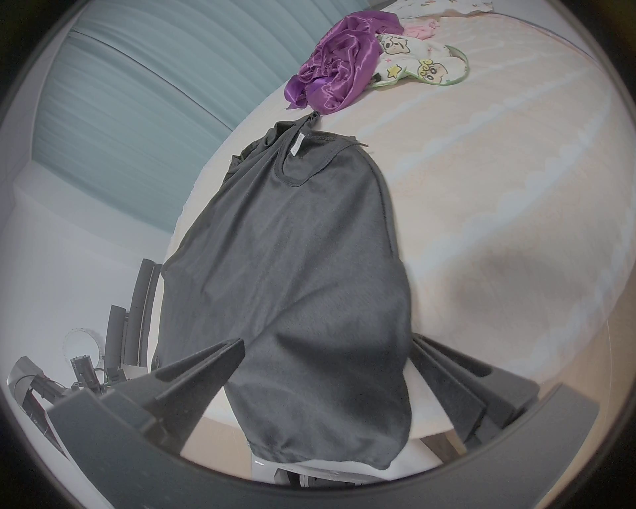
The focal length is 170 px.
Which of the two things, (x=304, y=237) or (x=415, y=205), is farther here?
(x=304, y=237)

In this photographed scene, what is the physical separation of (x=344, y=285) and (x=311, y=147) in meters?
0.180

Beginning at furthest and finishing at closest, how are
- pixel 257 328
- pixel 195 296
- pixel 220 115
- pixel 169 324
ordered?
1. pixel 220 115
2. pixel 169 324
3. pixel 195 296
4. pixel 257 328

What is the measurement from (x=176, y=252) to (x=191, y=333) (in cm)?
36.1

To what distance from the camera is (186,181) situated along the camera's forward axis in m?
1.451

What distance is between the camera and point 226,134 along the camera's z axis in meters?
1.206

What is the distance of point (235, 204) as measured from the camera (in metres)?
0.265

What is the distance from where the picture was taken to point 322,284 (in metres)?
0.114

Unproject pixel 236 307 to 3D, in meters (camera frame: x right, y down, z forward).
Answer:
(-0.085, 0.054, 0.165)

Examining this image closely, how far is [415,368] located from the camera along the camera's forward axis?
0.236 ft

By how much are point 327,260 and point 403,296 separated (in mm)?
56

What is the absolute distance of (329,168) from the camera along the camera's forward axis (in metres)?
0.162

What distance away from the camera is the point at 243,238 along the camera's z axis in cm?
20.7

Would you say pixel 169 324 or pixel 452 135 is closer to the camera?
pixel 452 135

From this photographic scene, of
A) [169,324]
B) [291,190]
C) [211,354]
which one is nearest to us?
[211,354]

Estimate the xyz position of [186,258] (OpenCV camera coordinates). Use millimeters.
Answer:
(-306, 10, 341)

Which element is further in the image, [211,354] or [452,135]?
[452,135]

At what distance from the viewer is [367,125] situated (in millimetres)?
162

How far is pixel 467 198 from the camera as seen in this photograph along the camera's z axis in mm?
83

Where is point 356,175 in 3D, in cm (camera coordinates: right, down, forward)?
(3.2, -6.7, 13.4)

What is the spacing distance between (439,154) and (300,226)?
0.130 meters

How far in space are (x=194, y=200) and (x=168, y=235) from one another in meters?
1.929

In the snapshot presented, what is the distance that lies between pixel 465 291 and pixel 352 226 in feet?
0.266
